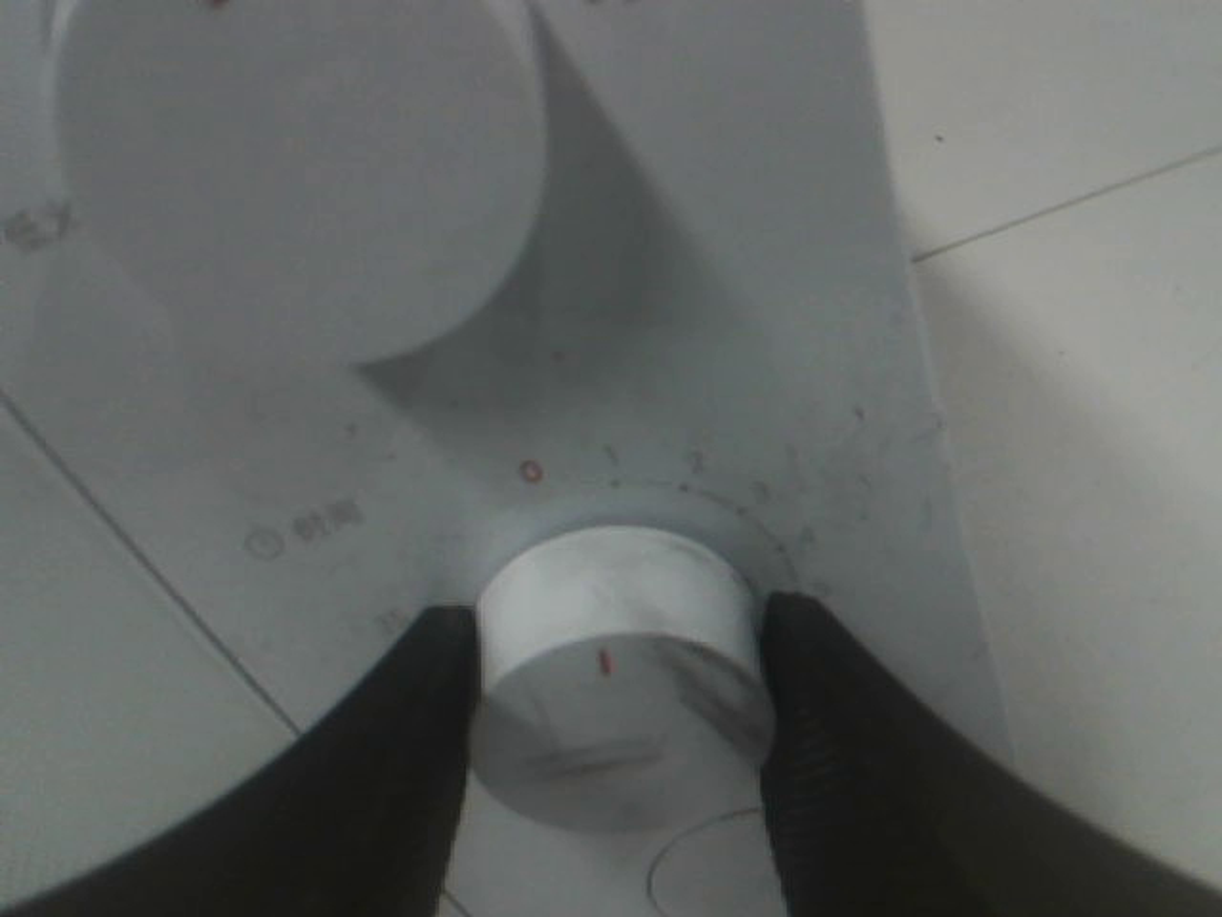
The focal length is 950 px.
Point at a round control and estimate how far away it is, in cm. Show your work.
Pixel: (312, 172)
Edges: (67, 185), (543, 185)
Size in the image = 543 - 67 = 476 px
Actual size ~ 3.6 cm
Distance from the camera = focal length * actual size / size in the image = 950 * 3.6 / 476 = 7.2 cm
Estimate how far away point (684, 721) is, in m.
0.110
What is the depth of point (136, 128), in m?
0.071
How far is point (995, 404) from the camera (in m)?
0.299
